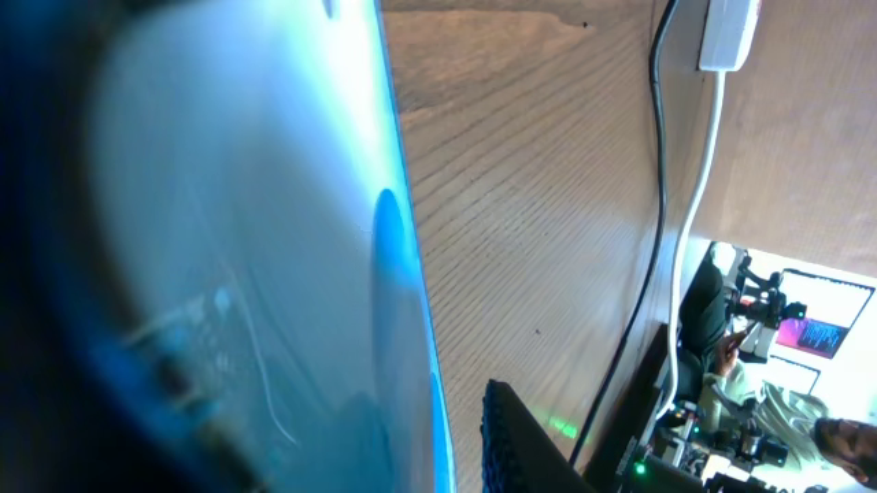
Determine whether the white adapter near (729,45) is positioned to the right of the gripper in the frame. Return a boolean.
True
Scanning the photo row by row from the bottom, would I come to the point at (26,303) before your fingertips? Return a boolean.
False
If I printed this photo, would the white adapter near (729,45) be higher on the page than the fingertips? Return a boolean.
True
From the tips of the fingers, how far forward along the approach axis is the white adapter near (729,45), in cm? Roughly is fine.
27
